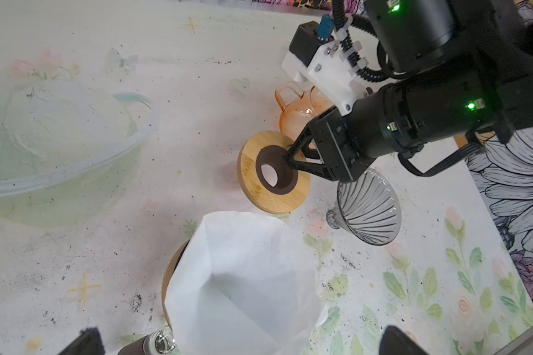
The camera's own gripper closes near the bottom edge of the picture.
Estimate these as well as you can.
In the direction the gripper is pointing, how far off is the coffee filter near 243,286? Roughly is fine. 5 in
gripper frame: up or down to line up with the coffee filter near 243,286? down
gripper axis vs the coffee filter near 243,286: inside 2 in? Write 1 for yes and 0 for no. 0
